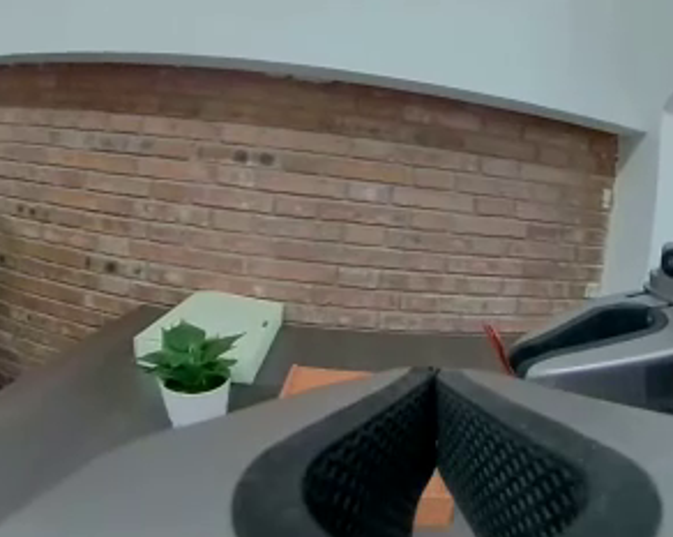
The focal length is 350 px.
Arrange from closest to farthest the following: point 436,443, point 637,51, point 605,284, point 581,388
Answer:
point 436,443
point 581,388
point 637,51
point 605,284

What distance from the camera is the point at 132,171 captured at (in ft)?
3.23

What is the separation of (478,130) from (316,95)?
1.540 feet

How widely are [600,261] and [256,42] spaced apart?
3.950 ft

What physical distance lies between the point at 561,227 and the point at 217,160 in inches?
40.73

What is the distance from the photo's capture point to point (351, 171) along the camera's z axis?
932mm

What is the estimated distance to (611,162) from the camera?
2.804 feet

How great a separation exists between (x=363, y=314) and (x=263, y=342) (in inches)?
12.01

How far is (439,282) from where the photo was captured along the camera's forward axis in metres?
0.98

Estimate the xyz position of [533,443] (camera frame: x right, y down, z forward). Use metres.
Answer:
(0.038, 0.038, 0.063)

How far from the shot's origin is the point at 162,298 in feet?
3.46

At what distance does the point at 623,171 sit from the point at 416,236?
708 millimetres

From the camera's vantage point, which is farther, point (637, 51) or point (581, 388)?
point (637, 51)

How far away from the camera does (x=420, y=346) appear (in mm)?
923

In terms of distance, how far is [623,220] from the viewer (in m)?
0.84

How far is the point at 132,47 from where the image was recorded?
0.78m

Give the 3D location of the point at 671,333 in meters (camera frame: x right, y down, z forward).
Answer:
(0.170, 0.044, 0.131)

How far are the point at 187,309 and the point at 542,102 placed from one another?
1.05 m

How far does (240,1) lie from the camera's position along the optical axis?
72.8 cm

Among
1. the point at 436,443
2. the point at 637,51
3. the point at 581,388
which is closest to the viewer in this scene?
the point at 436,443

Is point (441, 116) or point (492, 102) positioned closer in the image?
point (492, 102)

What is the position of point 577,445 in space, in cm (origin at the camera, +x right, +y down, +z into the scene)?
(4.4, 3.8, 5.6)
